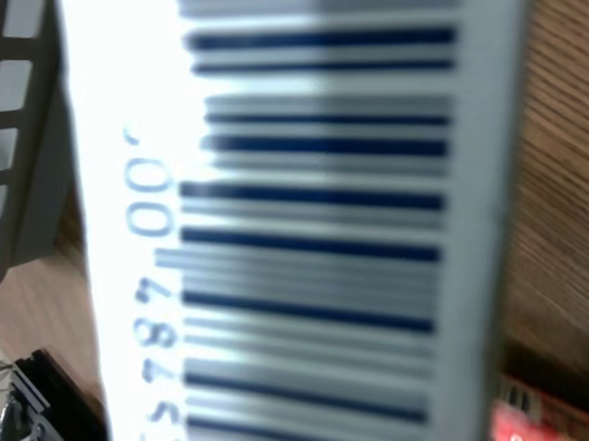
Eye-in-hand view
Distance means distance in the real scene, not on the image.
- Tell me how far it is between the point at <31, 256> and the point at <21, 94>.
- Roughly 13.1 cm
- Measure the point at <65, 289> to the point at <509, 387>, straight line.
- Roughly 30.5 cm
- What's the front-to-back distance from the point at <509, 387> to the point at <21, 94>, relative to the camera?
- Roughly 6.0 cm
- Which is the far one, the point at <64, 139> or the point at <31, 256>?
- The point at <31, 256>
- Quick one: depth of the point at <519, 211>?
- Roughly 13.8 cm
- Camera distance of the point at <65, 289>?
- Roughly 31.3 cm
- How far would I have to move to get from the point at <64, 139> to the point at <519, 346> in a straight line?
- Roughly 25.3 cm
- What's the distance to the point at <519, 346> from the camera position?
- Roughly 15.0 cm
